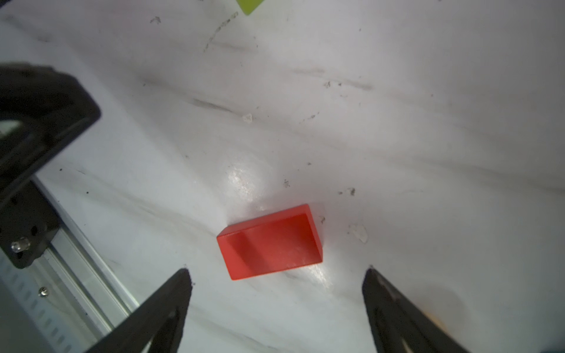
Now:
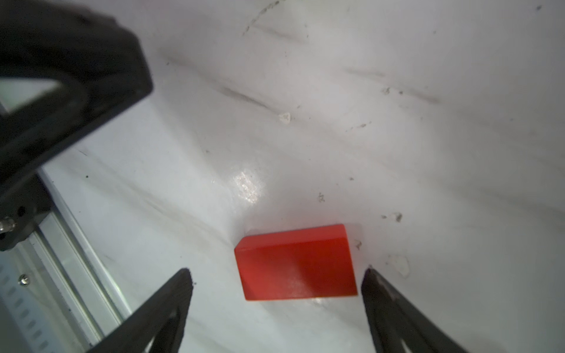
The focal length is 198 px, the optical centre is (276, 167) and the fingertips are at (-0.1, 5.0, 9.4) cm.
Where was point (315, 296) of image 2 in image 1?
[289, 268]
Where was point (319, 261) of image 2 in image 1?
[287, 237]
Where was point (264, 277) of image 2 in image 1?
[245, 257]
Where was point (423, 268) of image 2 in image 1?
[378, 233]
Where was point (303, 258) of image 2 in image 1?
[274, 236]
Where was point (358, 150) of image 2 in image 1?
[311, 138]
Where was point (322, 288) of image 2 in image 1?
[294, 260]
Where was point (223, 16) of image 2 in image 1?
[185, 38]
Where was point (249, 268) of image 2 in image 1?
[231, 251]
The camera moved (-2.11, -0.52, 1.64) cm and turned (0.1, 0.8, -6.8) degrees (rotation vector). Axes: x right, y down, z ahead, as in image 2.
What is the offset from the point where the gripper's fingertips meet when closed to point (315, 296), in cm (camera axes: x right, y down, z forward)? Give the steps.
Match in image 1: (289, 268)
Lens distortion: small
Corrected for the turn = (289, 268) rotated by (-0.1, -0.8, 6.8) degrees = (274, 269)
Shift in x = 274 - 315 = -41 px
Pixels from centre = 274 - 276 = -2 px
Depth = (focal length × move right - pixels from centre × move ahead) / shift = (198 × (-2.11) - (-2) × 1.64) / (-41) = (-417.78 - (-3.28)) / (-41) = -414.5 / (-41) = 10.1 cm
Right of the camera ≈ 2.0 cm
Down from the camera ≈ 6.2 cm
From the fingertips = (right, down, depth) - fingertips = (2.0, 6.2, 10.1) - (-0.1, 5.0, 9.4) = (2.1, 1.2, 0.7) cm
Between the fingers? maybe
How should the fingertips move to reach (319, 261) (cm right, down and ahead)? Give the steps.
Match in image 1: (287, 237)
Lens distortion: small
Corrected for the turn = (287, 237) rotated by (-0.1, -0.8, 6.8) degrees = (276, 238)
Shift in x = 276 - 319 = -43 px
Pixels from centre = 276 - 276 = 0 px
Depth = (focal length × move right - pixels from centre × move ahead) / shift = (198 × (-2.11) - 0 × 1.64) / (-43) = (-417.78 - 0) / (-43) = -417.78 / (-43) = 9.7 cm
Right of the camera ≈ 2.1 cm
Down from the camera ≈ 4.3 cm
From the fingertips = (right, down, depth) - fingertips = (2.1, 4.3, 9.7) - (-0.1, 5.0, 9.4) = (2.2, -0.7, 0.3) cm
Between the fingers? maybe
